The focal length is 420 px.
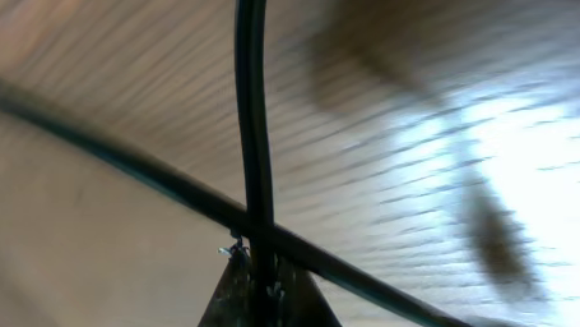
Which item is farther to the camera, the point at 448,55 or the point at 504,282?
the point at 504,282

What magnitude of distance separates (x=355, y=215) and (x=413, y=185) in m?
0.023

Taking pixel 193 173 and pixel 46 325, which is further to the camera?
pixel 46 325

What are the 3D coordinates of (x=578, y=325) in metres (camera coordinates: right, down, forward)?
(0.080, 0.045, 0.125)

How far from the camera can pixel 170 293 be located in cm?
21.3

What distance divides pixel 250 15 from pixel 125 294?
192 millimetres

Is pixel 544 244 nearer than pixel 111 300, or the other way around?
pixel 544 244

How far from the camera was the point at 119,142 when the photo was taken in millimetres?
159

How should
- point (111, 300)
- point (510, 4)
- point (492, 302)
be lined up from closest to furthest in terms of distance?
point (510, 4)
point (492, 302)
point (111, 300)

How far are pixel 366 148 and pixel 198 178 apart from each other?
0.217 ft

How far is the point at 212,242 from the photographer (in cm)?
17.1

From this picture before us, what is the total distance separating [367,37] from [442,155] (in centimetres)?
3.6

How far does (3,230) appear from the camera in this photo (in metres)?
0.260

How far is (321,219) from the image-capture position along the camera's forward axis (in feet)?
0.458

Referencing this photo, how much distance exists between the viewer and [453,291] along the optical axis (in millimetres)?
136

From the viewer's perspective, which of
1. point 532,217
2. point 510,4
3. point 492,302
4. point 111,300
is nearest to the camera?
point 510,4

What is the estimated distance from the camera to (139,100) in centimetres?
14.1

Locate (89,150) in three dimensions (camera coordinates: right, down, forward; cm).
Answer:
(-8.5, -0.6, 16.9)

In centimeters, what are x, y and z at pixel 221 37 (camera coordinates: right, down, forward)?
(-2.0, -3.6, 11.4)

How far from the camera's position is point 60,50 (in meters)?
0.142

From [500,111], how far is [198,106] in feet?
0.280

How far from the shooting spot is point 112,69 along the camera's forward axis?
138mm

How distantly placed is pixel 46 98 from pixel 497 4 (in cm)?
16.2
